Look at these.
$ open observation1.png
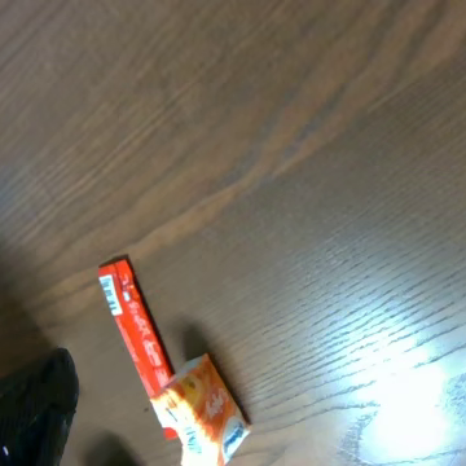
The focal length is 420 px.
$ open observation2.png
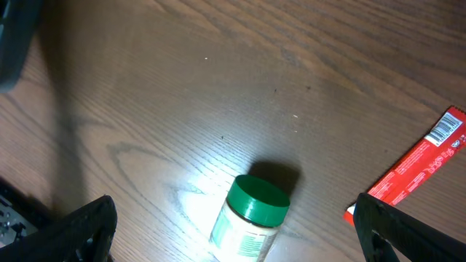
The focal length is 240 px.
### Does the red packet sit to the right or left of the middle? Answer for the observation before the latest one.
left

